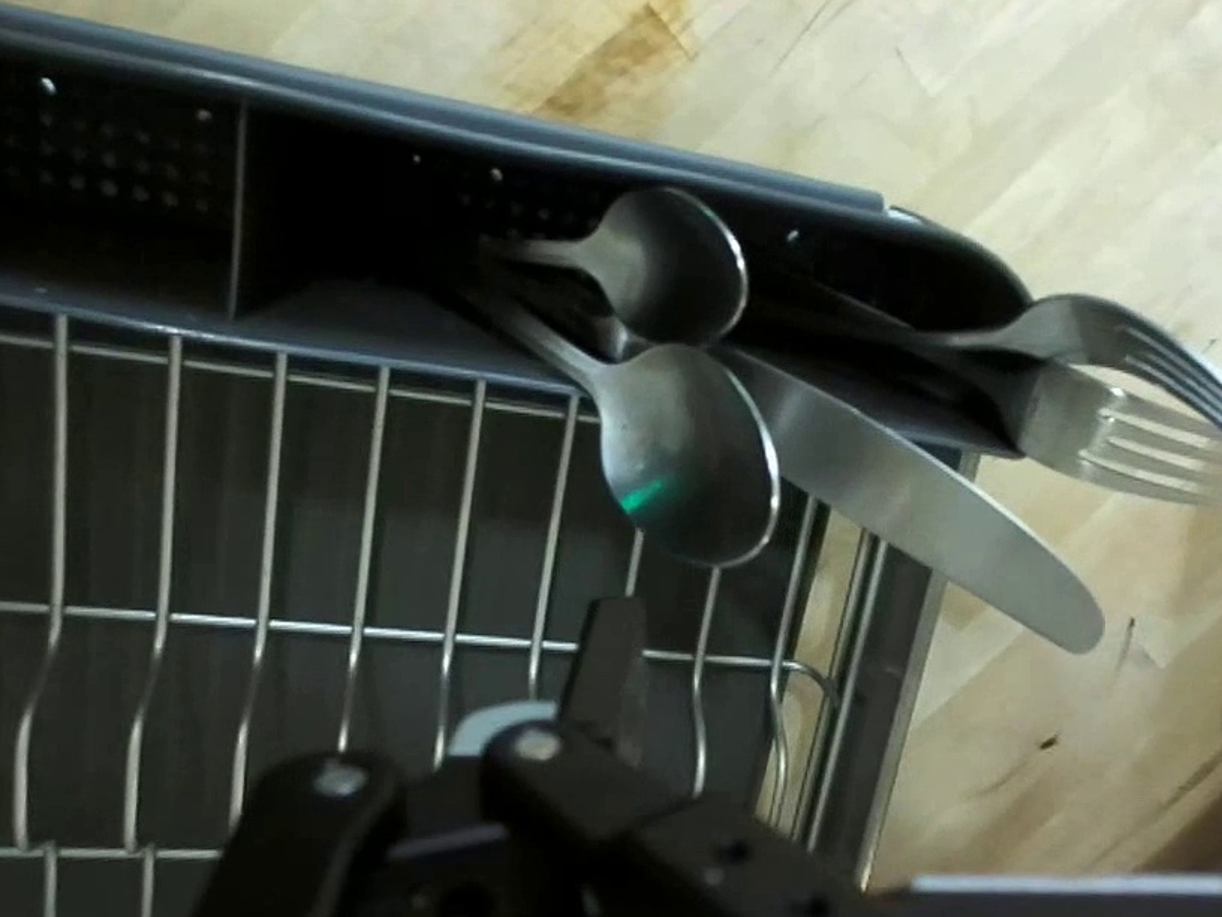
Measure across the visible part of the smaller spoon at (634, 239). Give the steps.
True size ~ 2.7 cm
Endpoints: (605, 294), (663, 187)
Size in the image = sqrt((663 - 605)**2 + (294 - 187)**2) = 122 px
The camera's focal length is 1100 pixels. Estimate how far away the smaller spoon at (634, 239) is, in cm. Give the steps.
Distance = focal length * true size / size in the image = 1100 * 2.7 / 122 = 24.3 cm
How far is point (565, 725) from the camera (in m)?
0.119
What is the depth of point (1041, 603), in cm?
22.3
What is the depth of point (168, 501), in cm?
34.8
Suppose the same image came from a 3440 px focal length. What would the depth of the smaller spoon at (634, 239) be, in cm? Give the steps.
Distance = focal length * true size / size in the image = 3440 * 2.7 / 122 = 76.1 cm
